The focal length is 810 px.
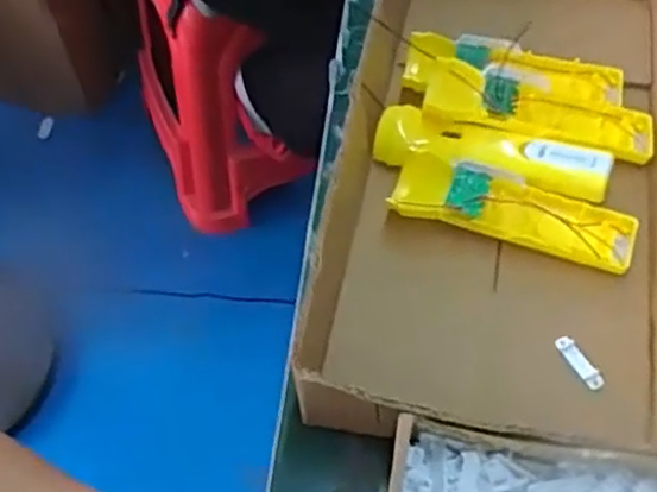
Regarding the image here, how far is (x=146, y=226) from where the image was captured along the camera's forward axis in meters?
1.493

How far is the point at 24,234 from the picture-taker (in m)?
1.472

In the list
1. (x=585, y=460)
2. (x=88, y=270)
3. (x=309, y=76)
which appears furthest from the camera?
(x=88, y=270)

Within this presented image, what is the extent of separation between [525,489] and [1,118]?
141.8 centimetres

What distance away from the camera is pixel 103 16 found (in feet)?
4.759

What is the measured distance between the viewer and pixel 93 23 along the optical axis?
4.814 feet

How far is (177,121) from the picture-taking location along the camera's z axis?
1350mm

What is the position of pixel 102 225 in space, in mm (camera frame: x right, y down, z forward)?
(-414, -39, 1524)

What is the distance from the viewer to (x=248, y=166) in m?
1.349

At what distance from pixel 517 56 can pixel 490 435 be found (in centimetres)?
30.8

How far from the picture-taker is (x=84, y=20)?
58.00 inches

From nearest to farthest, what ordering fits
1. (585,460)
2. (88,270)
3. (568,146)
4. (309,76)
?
(585,460) → (568,146) → (309,76) → (88,270)

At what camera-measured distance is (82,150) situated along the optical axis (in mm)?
1558

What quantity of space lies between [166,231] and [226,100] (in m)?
0.327

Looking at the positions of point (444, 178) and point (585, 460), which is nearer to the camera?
point (585, 460)

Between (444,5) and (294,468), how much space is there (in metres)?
0.427

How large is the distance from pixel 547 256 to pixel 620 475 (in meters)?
0.156

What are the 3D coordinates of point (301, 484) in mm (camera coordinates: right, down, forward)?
(-16, 141, 486)

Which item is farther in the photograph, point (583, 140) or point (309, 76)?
point (309, 76)

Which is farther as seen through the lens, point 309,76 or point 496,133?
point 309,76

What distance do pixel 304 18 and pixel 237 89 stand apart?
5.99 inches

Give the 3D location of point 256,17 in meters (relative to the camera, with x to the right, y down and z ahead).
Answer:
(-0.106, -0.338, 1.205)

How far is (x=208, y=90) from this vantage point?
124.8 cm
